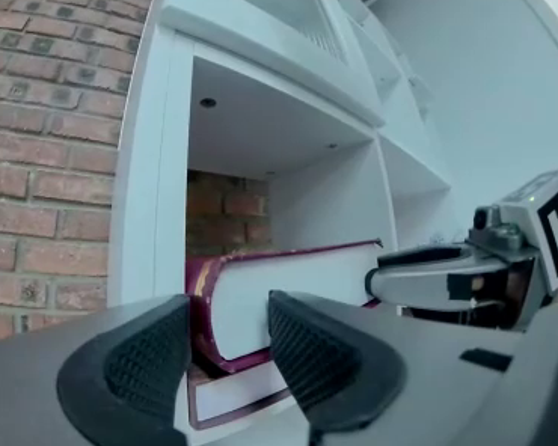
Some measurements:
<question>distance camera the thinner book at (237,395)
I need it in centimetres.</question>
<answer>11.5</answer>
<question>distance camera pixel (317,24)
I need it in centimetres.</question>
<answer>27.7</answer>
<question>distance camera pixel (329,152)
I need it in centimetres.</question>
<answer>32.9</answer>
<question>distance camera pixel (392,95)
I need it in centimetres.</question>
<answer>62.8</answer>
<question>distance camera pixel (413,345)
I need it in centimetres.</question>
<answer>6.9</answer>
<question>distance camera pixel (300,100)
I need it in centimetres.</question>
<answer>19.6</answer>
